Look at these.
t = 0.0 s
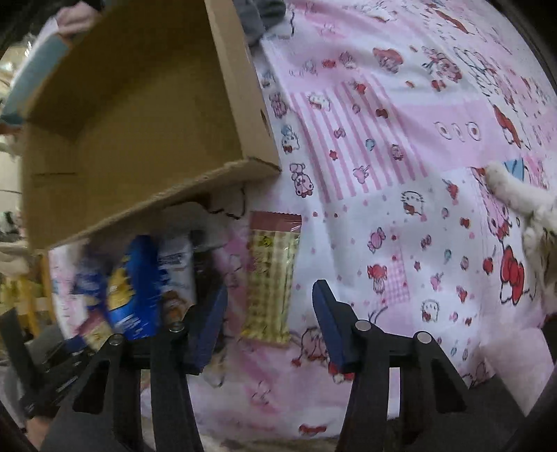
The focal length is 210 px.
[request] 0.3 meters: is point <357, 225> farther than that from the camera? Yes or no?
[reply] No.
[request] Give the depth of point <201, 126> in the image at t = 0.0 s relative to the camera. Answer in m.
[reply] Looks like 0.163 meters.
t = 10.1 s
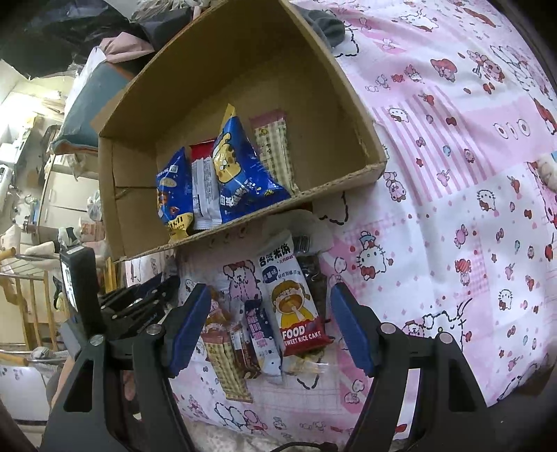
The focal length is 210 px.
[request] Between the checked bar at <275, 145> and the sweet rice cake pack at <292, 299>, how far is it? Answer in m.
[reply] roughly 0.137 meters
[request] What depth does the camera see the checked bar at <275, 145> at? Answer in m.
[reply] Looks like 0.190 meters.
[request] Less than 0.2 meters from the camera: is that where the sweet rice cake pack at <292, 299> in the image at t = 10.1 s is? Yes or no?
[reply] Yes.
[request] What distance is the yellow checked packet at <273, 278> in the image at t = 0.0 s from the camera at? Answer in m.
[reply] I'd say 0.142 meters.
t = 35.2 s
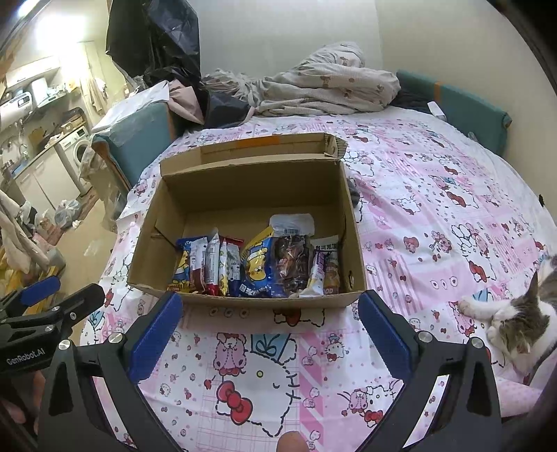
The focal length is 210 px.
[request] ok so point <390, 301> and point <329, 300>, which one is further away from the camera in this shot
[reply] Point <390, 301>, I'd say.
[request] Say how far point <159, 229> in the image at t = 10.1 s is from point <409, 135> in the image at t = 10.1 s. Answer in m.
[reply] I get 0.320 meters.
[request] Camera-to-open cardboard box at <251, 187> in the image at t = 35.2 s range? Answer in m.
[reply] 0.332 meters or so.
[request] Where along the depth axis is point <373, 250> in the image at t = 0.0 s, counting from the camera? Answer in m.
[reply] Roughly 0.139 meters from the viewpoint.
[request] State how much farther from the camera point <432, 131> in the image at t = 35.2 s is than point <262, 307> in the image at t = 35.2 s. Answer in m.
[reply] 0.351 meters, approximately.
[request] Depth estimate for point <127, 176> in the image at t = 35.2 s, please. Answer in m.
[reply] It's about 0.533 meters away.
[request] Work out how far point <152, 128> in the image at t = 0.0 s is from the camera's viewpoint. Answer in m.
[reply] 0.173 meters from the camera.
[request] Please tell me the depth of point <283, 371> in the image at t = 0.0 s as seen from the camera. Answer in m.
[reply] Depth: 0.144 meters.
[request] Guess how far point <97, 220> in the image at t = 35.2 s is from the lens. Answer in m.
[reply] 1.411 meters or so.
